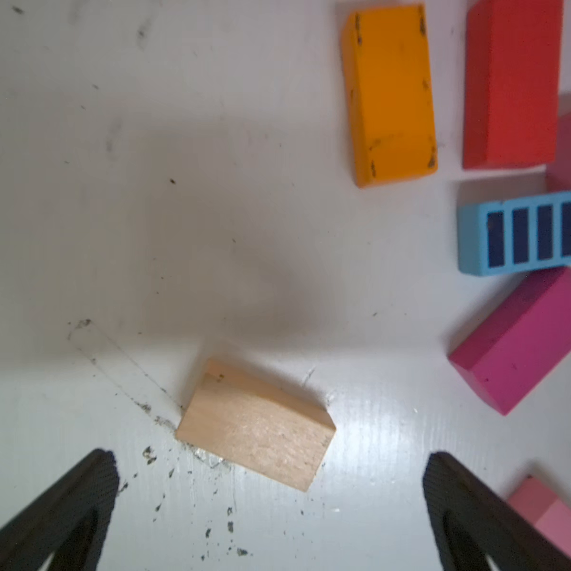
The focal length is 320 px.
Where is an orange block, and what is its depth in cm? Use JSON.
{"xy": [391, 94], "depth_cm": 11.8}
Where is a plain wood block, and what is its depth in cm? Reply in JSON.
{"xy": [255, 426], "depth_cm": 12.6}
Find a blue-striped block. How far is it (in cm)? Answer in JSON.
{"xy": [532, 231], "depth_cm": 13.0}
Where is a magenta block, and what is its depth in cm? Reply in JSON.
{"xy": [525, 342], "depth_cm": 13.4}
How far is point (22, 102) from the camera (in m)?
0.119
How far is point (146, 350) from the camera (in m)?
0.132
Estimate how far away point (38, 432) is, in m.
0.132
